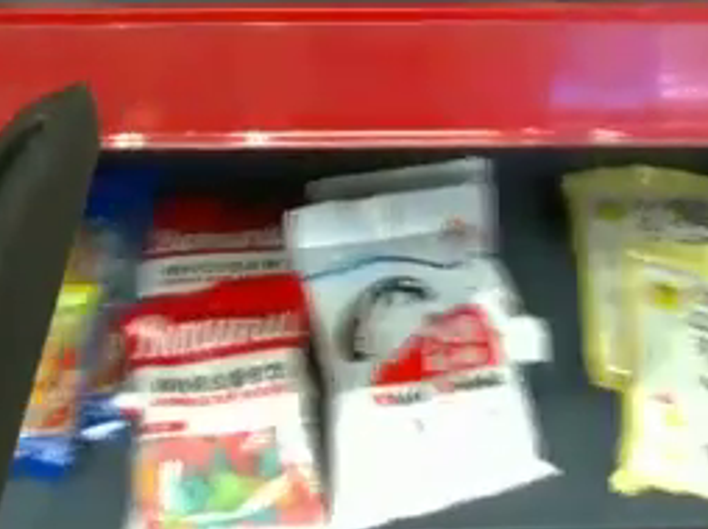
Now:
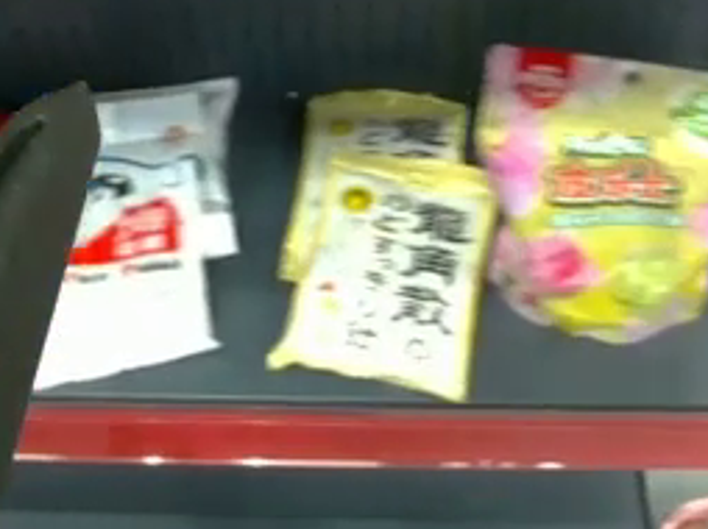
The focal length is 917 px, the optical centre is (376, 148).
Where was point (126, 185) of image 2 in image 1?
[424, 289]
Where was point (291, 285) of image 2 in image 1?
[613, 394]
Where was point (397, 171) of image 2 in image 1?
[690, 260]
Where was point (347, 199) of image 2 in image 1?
[651, 294]
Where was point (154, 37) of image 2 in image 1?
hidden
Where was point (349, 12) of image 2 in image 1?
hidden
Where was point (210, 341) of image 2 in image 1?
[545, 465]
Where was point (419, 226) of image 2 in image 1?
out of view
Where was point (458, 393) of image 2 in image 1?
out of view
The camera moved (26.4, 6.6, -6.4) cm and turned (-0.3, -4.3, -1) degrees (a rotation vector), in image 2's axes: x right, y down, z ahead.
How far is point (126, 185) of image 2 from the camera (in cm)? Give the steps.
Match in image 1: (424, 289)
Lens distortion: small
Corrected for the turn = (424, 289) rotated by (0.3, 4.3, 1) degrees = (491, 286)
Shift in x = 491 − 126 = 365 px
Pixels from centre = 491 − 376 = 115 px
Depth = (focal length × move right − pixels from centre × move ahead) ÷ shift = (917 × 26.4 − 115 × (-6.4)) ÷ 365 = (24208.8 − (-736)) ÷ 365 = 24944.8 ÷ 365 = 68.3 cm
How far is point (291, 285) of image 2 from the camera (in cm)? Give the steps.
Match in image 1: (613, 394)
Lens distortion: small
Corrected for the turn = (613, 394) rotated by (0.3, 4.3, 1) degrees = (683, 399)
Shift in x = 683 − 291 = 392 px
Pixels from centre = 683 − 376 = 307 px
Depth = (focal length × move right − pixels from centre × move ahead) ÷ shift = (917 × 26.4 − 307 × (-6.4)) ÷ 392 = (24208.8 − (-1964.8)) ÷ 392 = 26173.6 ÷ 392 = 66.8 cm
